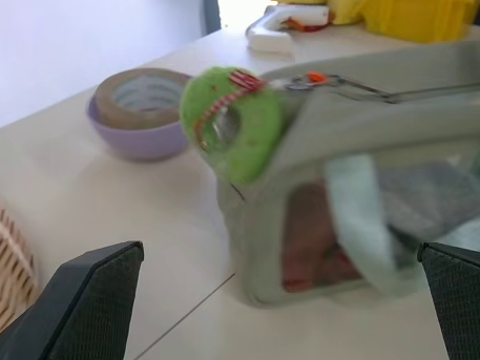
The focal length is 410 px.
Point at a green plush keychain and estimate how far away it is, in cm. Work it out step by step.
Position in the image: (229, 110)
Opposite edges: (206, 159), (254, 76)
Size in the image = sqrt((254 - 206)**2 + (159 - 76)**2) = 96 px
True size ~ 5.6 cm
Depth = focal length * true size / size in the image = 410 * 5.6 / 96 = 23.9 cm
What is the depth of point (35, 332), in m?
0.062
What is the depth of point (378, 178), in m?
0.233
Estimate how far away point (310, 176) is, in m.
0.230
